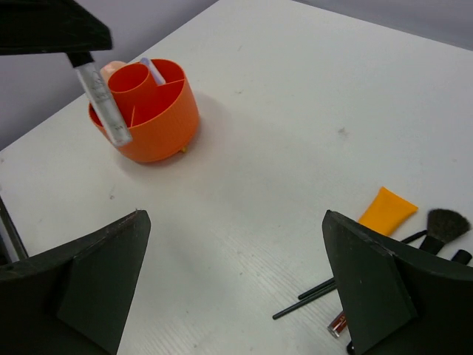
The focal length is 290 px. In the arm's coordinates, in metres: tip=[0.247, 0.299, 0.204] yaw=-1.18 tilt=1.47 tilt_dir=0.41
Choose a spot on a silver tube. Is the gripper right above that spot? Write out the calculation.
Silver tube: pixel (104, 104)
Going straight down, the gripper lands at: (271, 302)
Gap right in the picture ≈ -0.085 m
Gap up in the picture ≈ 0.082 m
Picture right, in the arm's axes = (cos(yaw), sin(yaw)) = (cos(-1.18), sin(-1.18)) = (0.381, -0.925)
Picture up, in the arm's axes = (-sin(yaw), cos(yaw)) = (0.925, 0.381)
Move = gap right · picture right + gap up · picture up = -0.085 · (0.381, -0.925) + 0.082 · (0.925, 0.381) = (0.043, 0.110) m
New position = tip + move = (0.247, 0.299) + (0.043, 0.110) = (0.290, 0.409) m
Length of the move = √(0.043² + 0.110²) = 0.118 m
Lined up (within 0.02 m)? 0.118 ≥ 0.02, so no
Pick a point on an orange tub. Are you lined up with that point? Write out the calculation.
Orange tub: pixel (167, 118)
Going straight down, the gripper lands at: (271, 302)
Gap right in the picture ≈ -0.117 m
Gap up in the picture ≈ 0.216 m
Picture right, in the arm's axes = (cos(yaw), sin(yaw)) = (cos(-1.18), sin(-1.18)) = (0.381, -0.925)
Picture up, in the arm's axes = (-sin(yaw), cos(yaw)) = (0.925, 0.381)
Move = gap right · picture right + gap up · picture up = -0.117 · (0.381, -0.925) + 0.216 · (0.925, 0.381) = (0.155, 0.191) m
New position = tip + move = (0.247, 0.299) + (0.155, 0.191) = (0.402, 0.490) m
Length of the move = √(0.155² + 0.191²) = 0.246 m
Lined up (within 0.02 m)? 0.246 ≥ 0.02, so no
